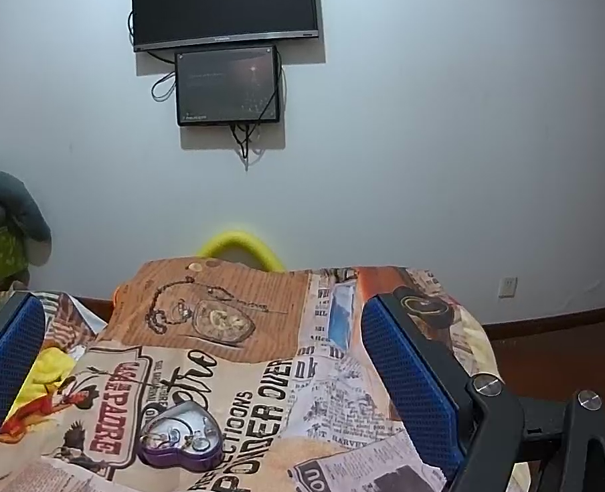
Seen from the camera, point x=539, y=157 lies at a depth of 1.57 m.
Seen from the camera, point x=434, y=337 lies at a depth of 0.79 m.
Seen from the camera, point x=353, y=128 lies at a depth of 1.54 m.
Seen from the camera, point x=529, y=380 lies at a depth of 1.50 m.
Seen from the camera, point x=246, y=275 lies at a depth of 1.01 m.
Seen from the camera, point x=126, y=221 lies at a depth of 1.65 m.
